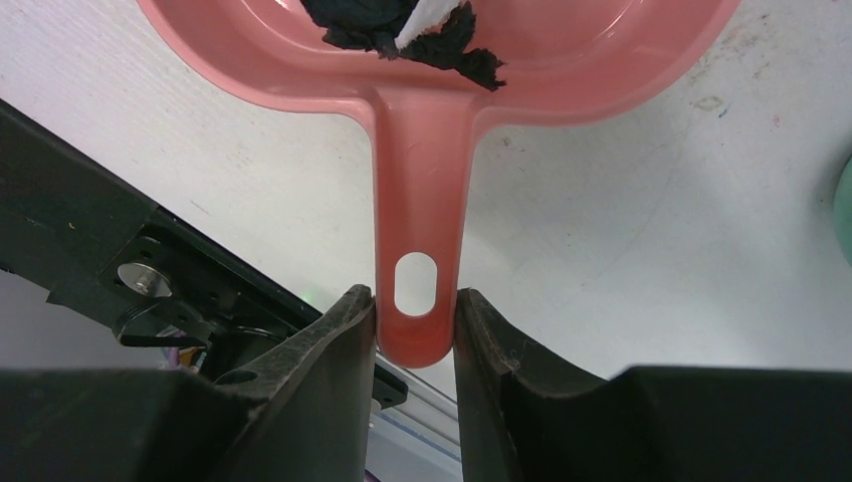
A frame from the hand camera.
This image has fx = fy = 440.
I'm curious how wide the dustpan handle at <424, 121> is. (in mm) Answer in a sentence.
=> The real-world width of the dustpan handle at <424, 121> is close to 24 millimeters.
For this image, determine the depth of the dustpan handle at <424, 121>. (in mm) Answer in a sentence.
=> The image puts the dustpan handle at <424, 121> at a depth of 112 millimeters.
Estimate the physical length of the dustpan handle at <424, 121> from the picture. (in mm) Answer in a sentence.
=> In real life, the dustpan handle at <424, 121> is about 80 millimeters long.
If I drew a straight line from the dustpan handle at <424, 121> to the pink dustpan at <593, 54>, how long would it be? (in mm) Answer in a sentence.
=> From the dustpan handle at <424, 121> to the pink dustpan at <593, 54> it is 56 millimeters.
Need depth of the pink dustpan at <593, 54> from the camera. (in mm) Answer in a sentence.
=> Seen from the camera, the pink dustpan at <593, 54> lies at a depth of 126 millimeters.
